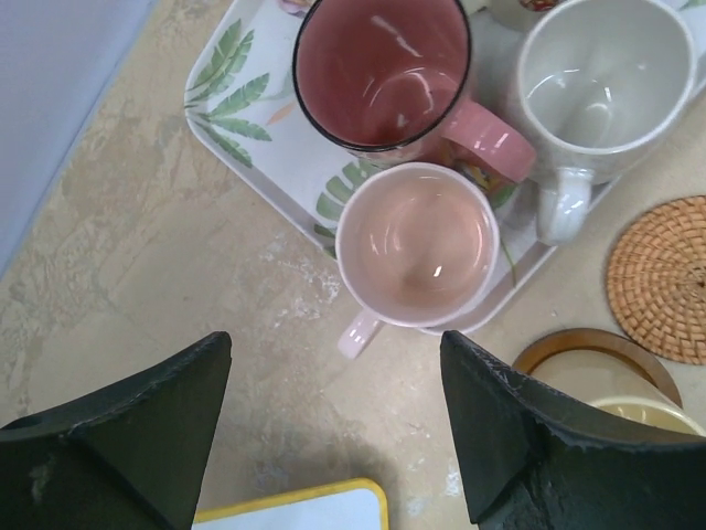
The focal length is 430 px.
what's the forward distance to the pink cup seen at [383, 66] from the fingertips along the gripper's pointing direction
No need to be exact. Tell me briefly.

The pink cup seen at [383, 66]: 20 centimetres.

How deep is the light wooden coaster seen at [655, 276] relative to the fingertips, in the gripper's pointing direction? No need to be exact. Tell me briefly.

10 centimetres forward.

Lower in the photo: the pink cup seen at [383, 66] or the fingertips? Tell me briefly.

In the photo, the fingertips appear lower than the pink cup seen at [383, 66].

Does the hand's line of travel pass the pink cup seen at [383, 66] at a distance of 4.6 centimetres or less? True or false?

true

